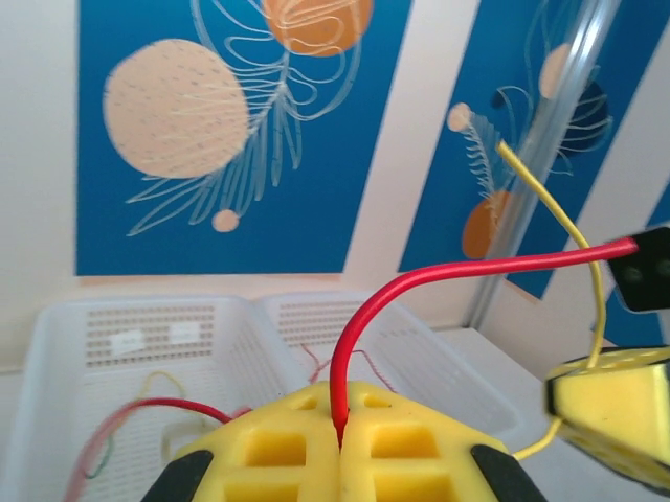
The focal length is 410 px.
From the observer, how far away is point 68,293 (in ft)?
1.766

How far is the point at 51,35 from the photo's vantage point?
42.6 centimetres

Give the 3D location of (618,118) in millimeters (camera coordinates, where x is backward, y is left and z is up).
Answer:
(-738, -512, 239)

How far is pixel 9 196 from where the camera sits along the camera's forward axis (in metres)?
0.465

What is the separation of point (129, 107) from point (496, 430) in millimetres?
609

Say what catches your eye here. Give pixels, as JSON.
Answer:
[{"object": "red cable", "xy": [420, 280]}]

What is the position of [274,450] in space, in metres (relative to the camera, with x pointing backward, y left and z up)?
(-0.073, 0.011, -0.036)

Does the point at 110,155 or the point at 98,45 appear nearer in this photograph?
the point at 98,45

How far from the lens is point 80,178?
0.491m

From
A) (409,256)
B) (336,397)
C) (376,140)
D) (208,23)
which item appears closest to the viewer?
(336,397)

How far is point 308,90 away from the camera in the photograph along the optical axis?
1.901 ft

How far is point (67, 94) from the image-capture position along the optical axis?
45.3 cm

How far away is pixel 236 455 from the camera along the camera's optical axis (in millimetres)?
63

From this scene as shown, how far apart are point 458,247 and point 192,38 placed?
62.6 cm

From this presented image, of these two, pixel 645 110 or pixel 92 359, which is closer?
pixel 92 359

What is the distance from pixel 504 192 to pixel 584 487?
1.783 feet

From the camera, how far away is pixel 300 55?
1.821 ft

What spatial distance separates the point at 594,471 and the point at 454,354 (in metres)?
0.263
